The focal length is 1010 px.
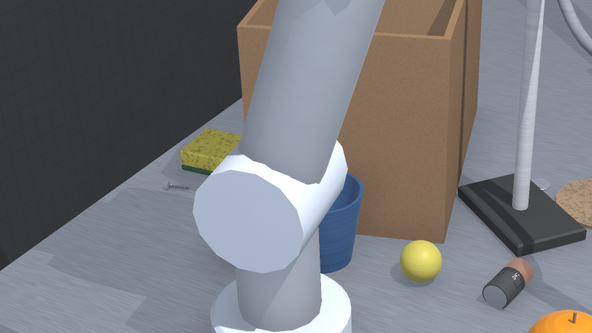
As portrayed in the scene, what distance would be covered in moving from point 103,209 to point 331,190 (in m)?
0.37

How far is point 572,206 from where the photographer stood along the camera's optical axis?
1.05 metres

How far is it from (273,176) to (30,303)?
32.9 cm

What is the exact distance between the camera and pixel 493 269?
0.97 meters

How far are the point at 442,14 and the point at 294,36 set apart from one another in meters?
0.54

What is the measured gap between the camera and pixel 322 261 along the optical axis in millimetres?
967

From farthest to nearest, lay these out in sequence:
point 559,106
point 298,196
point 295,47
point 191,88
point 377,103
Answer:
point 191,88 > point 559,106 > point 377,103 > point 298,196 > point 295,47

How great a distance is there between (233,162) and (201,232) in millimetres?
69

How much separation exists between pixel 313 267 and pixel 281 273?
0.03 m

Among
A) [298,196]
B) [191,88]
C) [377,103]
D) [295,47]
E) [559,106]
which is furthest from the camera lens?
[191,88]

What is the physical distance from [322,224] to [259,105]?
0.21 metres

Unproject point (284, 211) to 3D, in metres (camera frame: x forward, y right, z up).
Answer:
(0.763, -0.009, -0.034)

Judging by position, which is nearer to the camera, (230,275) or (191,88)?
(230,275)

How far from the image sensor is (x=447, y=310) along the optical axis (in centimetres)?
92.1

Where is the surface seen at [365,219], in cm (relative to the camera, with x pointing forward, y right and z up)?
(102.1, 7.0, -5.3)

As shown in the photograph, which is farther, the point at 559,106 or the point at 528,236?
the point at 559,106

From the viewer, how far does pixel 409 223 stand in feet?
3.31

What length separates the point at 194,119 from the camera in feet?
5.07

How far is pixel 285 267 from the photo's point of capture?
2.594 feet

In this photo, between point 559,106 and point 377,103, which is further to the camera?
point 559,106

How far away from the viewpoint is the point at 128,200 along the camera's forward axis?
1.11m

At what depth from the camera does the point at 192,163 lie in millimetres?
1150

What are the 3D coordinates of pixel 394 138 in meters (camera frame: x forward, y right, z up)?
(0.966, 0.094, 0.027)
